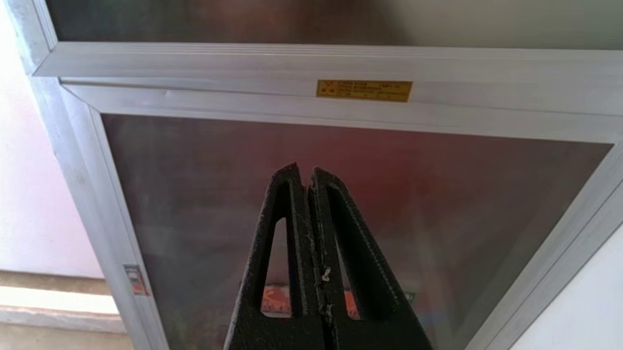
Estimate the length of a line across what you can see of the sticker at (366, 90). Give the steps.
Real size ~ 8.8 cm
Edge pixels: (317, 89), (409, 91)
Size in pixels = sqrt((409 - 317)**2 + (91 - 89)**2) = 92 px
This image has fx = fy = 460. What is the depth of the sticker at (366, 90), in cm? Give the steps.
Distance from the camera = focal length * real size / size in pixels = 460 * 8.8 / 92 = 44.0 cm
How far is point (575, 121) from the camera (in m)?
0.45
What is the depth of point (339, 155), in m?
0.52
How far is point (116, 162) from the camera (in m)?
0.56
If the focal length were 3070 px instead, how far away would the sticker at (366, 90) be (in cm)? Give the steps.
Distance from the camera = focal length * real size / size in pixels = 3070 * 8.8 / 92 = 293.7 cm
